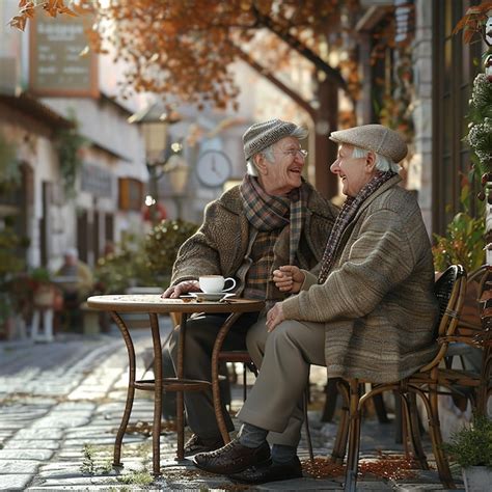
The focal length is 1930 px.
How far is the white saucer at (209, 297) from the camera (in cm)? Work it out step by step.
Opposite edges: (189, 295), (235, 295)
True size ≈ 20.0 cm
Size in the image = 235 − 189 = 46 px
Depth = focal length × true size / size in the image = 1930 × 20.0 / 46 = 839.1 cm
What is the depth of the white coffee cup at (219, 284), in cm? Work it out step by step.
Opposite edges: (198, 284), (236, 284)
True size ≈ 16.4 cm
Size in the image = 236 − 198 = 38 px
Depth = focal length × true size / size in the image = 1930 × 16.4 / 38 = 832.9 cm
